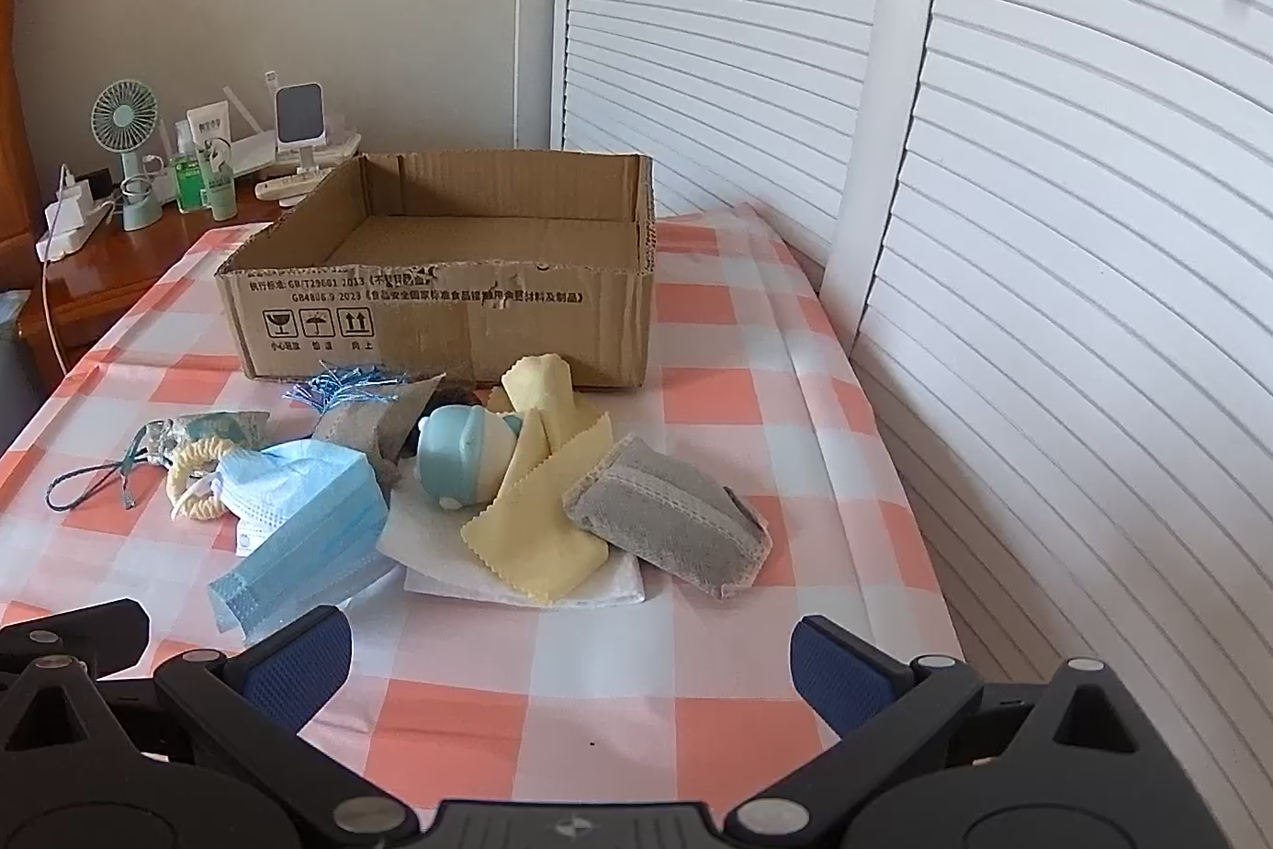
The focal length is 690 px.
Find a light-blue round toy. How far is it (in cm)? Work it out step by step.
Pixel: (464, 458)
Endpoints: (453, 509), (473, 405)
Apparent size = √((473 − 453)² + (509 − 405)²) = 106 px
True size ≈ 4.7 cm
Distance = focal length × true size ÷ apparent size = 690 × 4.7 ÷ 106 = 30.6 cm
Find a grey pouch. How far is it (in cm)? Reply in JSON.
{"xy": [670, 514], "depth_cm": 29.2}
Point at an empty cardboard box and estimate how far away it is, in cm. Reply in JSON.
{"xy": [450, 307], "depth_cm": 35.4}
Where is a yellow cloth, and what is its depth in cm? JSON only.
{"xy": [542, 527], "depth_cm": 29.4}
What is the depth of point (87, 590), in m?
0.269
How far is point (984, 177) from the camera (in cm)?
33.7
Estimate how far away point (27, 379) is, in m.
0.619
